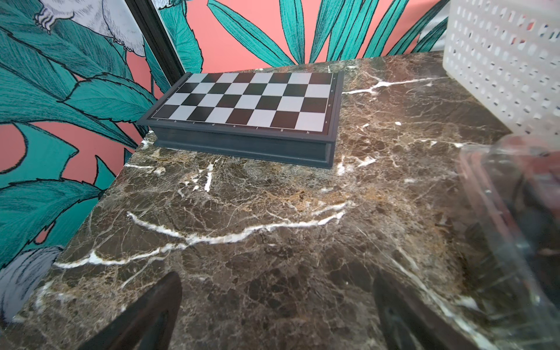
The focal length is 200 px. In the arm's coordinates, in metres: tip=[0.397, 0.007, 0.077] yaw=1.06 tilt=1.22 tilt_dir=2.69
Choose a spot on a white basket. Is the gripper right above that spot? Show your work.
White basket: at (502, 43)
Going straight down, the gripper lands at: (288, 308)
Offset right in the picture ≈ 0.220 m
Offset up in the picture ≈ 0.182 m
Picture right, in the arm's axes = (cos(yaw), sin(yaw)) = (cos(1.06), sin(1.06)) = (0.489, 0.872)
Picture up, in the arm's axes = (-sin(yaw), cos(yaw)) = (-0.872, 0.489)
Move = offset right × picture right + offset up × picture up = 0.220 × (0.489, 0.872) + 0.182 × (-0.872, 0.489) = (-0.051, 0.281) m
Target = tip + move = (0.397, 0.007) + (-0.051, 0.281) = (0.346, 0.288) m
Distance to move = √((-0.051)² + 0.281²) = 0.286 m
Lined up (within 0.02 m)? 0.286 ≥ 0.02, so no
